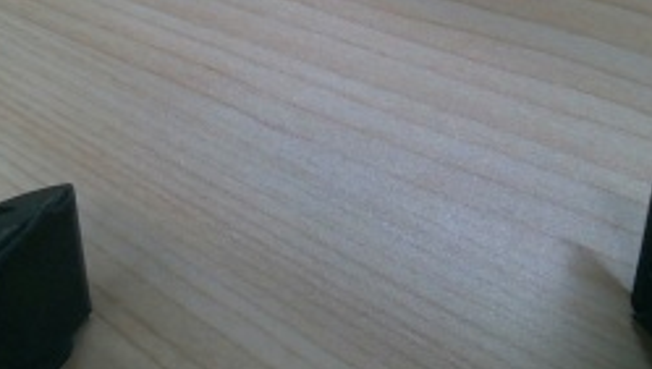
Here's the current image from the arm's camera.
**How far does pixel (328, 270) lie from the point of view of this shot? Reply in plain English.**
Close to 3.9 inches.

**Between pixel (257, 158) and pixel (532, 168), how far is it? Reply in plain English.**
approx 2.1 inches

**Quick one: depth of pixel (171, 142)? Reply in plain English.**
It's about 4.3 inches away.

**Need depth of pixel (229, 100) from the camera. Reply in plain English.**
About 4.5 inches.

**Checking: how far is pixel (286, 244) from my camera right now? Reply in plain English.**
4.0 inches or so.

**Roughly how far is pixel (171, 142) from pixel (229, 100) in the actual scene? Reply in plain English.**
Around 0.6 inches.

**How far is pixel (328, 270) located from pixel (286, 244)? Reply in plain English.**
About 0.3 inches.

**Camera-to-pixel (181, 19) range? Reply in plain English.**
Somewhere near 4.8 inches.

